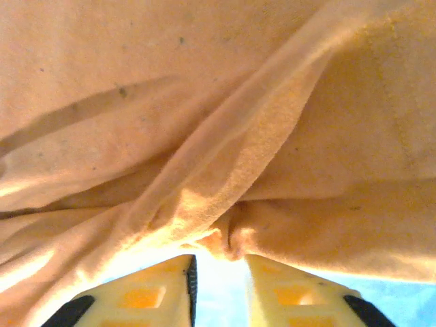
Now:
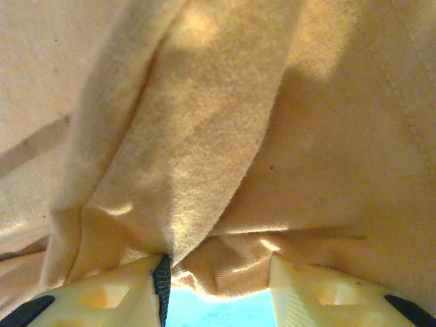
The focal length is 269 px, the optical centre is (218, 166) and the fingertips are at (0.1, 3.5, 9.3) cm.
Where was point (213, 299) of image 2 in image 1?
[222, 258]
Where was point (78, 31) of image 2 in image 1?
[153, 20]
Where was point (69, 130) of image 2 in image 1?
[122, 100]
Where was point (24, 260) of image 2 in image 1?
[45, 217]
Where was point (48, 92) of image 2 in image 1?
[111, 65]
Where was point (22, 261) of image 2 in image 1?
[43, 218]
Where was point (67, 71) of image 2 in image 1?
[133, 50]
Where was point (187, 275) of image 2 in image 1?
[211, 233]
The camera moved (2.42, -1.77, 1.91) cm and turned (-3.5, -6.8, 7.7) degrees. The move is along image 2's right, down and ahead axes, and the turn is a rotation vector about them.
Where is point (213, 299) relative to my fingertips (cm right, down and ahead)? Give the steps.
In image 1: (222, 258)
Lens distortion: small
With the camera's turn undone = (222, 258) rotated by (3.5, 6.8, -7.7) degrees = (265, 237)
Shift in y = 237 - 299 = -62 px
Pixels from centre = 237 - 166 = 71 px
Depth = (focal length × move down - pixels from centre × move ahead) / shift = (269 × (-1.77) - 71 × 1.91) / (-62) = (-476.13 - 135.61) / (-62) = -611.74 / (-62) = 9.9 cm
Right of the camera = (x - centre x) × depth / focal length = (213 - 218) × 9.9 / 269 = -0.2 cm
Down from the camera = (y - centre y) × depth / focal length = (299 - 166) × 9.9 / 269 = 4.9 cm
Offset = (right, down, depth) - fingertips = (-0.2, 4.9, 9.9) - (0.1, 3.5, 9.3) = (-0.3, 1.4, 0.6) cm
Between the fingers? maybe
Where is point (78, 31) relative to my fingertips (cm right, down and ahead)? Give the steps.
In image 1: (153, 20)
Lens distortion: small
With the camera's turn undone = (153, 20) rotated by (3.5, 6.8, -7.7) degrees = (164, 10)
Shift in x = 164 - 78 = 86 px
Pixels from centre = 164 - 218 = -54 px
Depth = (focal length × move right - pixels from centre × move ahead) / shift = (269 × 2.42 - (-54) × 1.91) / 86 = (650.98 - (-103.14)) / 86 = 754.12 / 86 = 8.8 cm
Right of the camera = (x - centre x) × depth / focal length = (78 - 218) × 8.8 / 269 = -4.6 cm
Down from the camera = (y - centre y) × depth / focal length = (31 - 166) × 8.8 / 269 = -4.4 cm
Offset = (right, down, depth) - fingertips = (-4.6, -4.4, 8.8) - (0.1, 3.5, 9.3) = (-4.7, -7.9, -0.5) cm
Between the fingers? no
